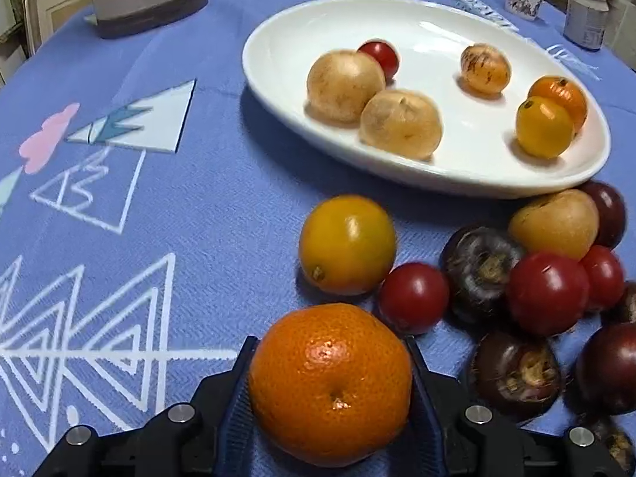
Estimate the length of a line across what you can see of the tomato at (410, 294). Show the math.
Real span ≈ 2.5 cm
Edge pixels: (388, 275), (440, 319)
Span in the image = √((440 − 388)² + (319 − 275)²) = 68 px
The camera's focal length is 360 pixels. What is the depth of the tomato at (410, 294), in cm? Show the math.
Depth = focal length × real span / span in the image = 360 × 2.5 / 68 = 13.2 cm
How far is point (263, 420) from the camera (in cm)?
8.9
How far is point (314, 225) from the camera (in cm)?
12.9
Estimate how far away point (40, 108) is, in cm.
23.9
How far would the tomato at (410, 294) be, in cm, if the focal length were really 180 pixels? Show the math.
Depth = focal length × real span / span in the image = 180 × 2.5 / 68 = 6.6 cm
